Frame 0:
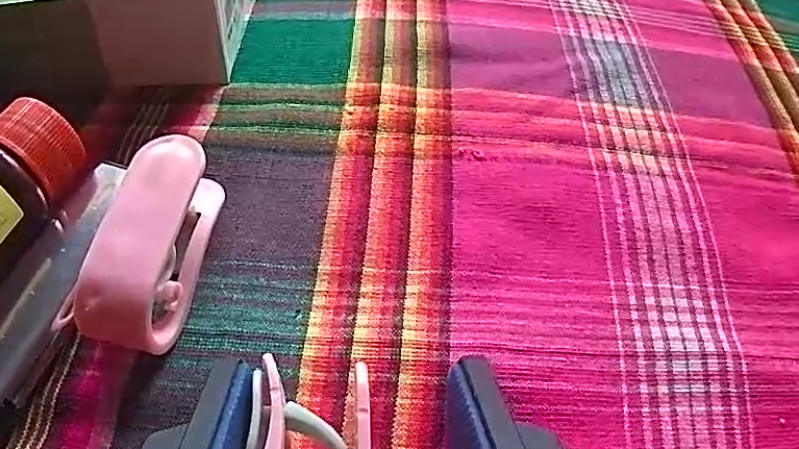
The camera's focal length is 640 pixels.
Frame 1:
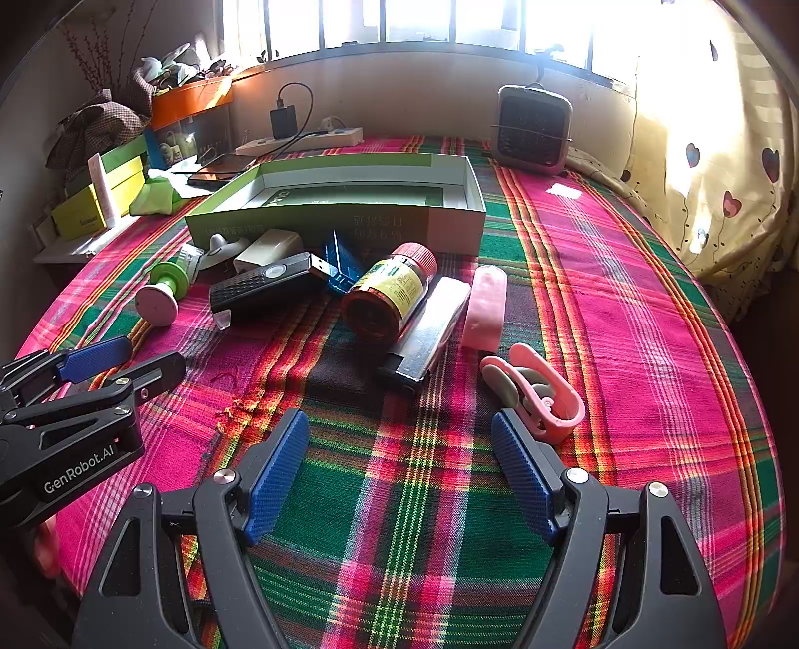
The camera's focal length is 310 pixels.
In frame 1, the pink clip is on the right.
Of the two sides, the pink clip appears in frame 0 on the left.
